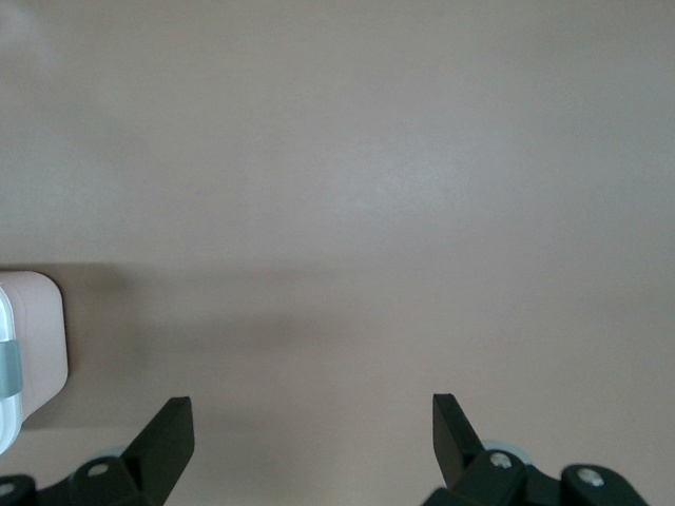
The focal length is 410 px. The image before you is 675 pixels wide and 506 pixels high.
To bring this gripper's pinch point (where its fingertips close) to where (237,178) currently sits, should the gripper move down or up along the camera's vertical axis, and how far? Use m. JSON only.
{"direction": "up", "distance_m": 0.172}

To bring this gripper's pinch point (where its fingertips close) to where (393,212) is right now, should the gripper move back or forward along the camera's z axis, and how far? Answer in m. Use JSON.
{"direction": "forward", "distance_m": 0.442}

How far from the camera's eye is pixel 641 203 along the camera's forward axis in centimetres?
60.6

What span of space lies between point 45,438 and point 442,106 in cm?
79.3

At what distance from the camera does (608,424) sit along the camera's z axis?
2.099ft

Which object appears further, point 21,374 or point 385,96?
point 385,96

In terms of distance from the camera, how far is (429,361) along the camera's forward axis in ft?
2.062

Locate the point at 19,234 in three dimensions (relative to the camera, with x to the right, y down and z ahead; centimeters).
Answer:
(-47.9, -3.0, 60.4)

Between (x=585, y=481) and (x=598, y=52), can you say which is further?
(x=598, y=52)

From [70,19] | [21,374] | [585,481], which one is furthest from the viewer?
[70,19]

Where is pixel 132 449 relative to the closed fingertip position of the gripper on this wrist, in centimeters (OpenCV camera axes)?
(-5.2, -0.1, -4.2)

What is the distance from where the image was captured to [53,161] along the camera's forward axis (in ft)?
1.951

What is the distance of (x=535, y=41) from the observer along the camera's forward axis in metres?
0.582

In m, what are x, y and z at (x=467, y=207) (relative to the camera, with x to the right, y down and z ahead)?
(0.190, -0.071, 0.606)

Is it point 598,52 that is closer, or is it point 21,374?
point 21,374

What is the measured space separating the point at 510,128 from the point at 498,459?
58.1cm

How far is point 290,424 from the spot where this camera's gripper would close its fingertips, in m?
0.521

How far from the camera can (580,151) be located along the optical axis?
0.598 m

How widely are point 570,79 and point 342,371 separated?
0.549 metres

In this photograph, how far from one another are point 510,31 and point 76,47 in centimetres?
62.4

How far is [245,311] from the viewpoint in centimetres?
62.0

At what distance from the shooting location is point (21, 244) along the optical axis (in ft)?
1.987

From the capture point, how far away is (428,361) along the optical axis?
2.062 ft

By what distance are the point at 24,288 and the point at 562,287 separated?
75.7 centimetres

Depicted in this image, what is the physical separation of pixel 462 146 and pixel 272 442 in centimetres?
53.9

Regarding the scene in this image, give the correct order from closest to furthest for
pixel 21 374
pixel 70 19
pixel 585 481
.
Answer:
pixel 585 481, pixel 21 374, pixel 70 19

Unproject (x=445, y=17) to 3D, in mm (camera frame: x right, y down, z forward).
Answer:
(151, -339, 579)
